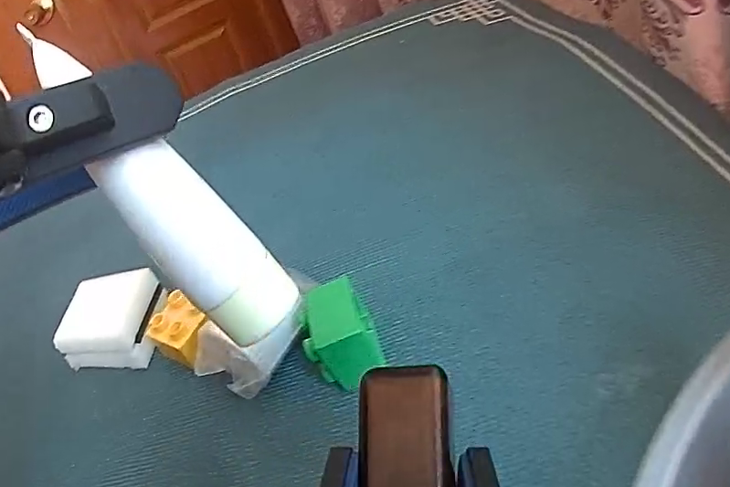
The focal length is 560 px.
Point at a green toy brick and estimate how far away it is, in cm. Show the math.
Location: (343, 343)
Opposite edges: (306, 354), (370, 318)
Apparent span = √((370 - 306)² + (354 - 318)²) = 73 px
True span ≈ 2.7 cm
Distance from the camera = focal length · true span / apparent span = 560 · 2.7 / 73 = 20.7 cm
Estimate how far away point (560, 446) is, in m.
0.183
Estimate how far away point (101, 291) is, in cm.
27.4
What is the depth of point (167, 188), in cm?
11.8
